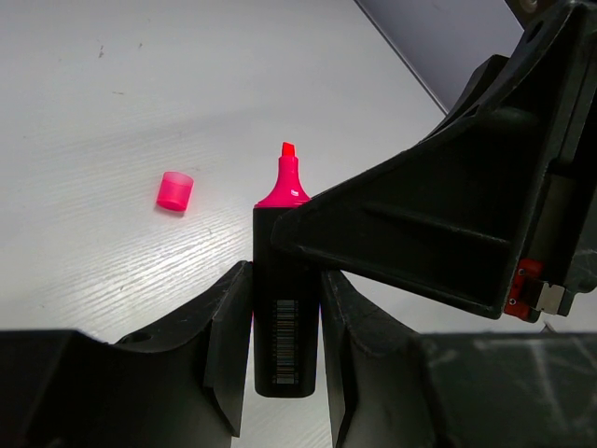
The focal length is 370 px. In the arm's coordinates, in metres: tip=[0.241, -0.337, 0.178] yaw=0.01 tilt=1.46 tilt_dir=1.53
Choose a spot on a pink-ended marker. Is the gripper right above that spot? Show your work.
Pink-ended marker: pixel (284, 284)
Going straight down, the gripper lands at: (286, 269)
Error right in the picture ≈ -0.004 m
Error up in the picture ≈ -0.011 m
Picture right, in the arm's axes = (cos(yaw), sin(yaw)) = (cos(0.01), sin(0.01)) = (1.000, 0.010)
Picture up, in the arm's axes = (-sin(yaw), cos(yaw)) = (-0.010, 1.000)
Move = error right × picture right + error up × picture up = -0.004 × (1.000, 0.010) + (-0.011) × (-0.010, 1.000) = (-0.004, -0.011) m
Target = tip + move = (0.241, -0.337) + (-0.004, -0.011) = (0.237, -0.348) m
Length of the move = √((-0.004)² + (-0.011)²) = 0.012 m
Lined up (within 0.02 m)? 0.012 < 0.02, so yes
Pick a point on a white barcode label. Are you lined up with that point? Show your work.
White barcode label: pixel (284, 308)
Going straight down, the gripper lands at: (286, 269)
Error right in the picture ≈ -0.003 m
Error up in the picture ≈ -0.019 m
Picture right, in the arm's axes = (cos(yaw), sin(yaw)) = (cos(0.01), sin(0.01)) = (1.000, 0.010)
Picture up, in the arm's axes = (-sin(yaw), cos(yaw)) = (-0.010, 1.000)
Move = error right × picture right + error up × picture up = -0.003 × (1.000, 0.010) + (-0.019) × (-0.010, 1.000) = (-0.003, -0.019) m
Target = tip + move = (0.241, -0.337) + (-0.003, -0.019) = (0.238, -0.356) m
Length of the move = √((-0.003)² + (-0.019)²) = 0.019 m
Lined up (within 0.02 m)? 0.019 < 0.02, so yes
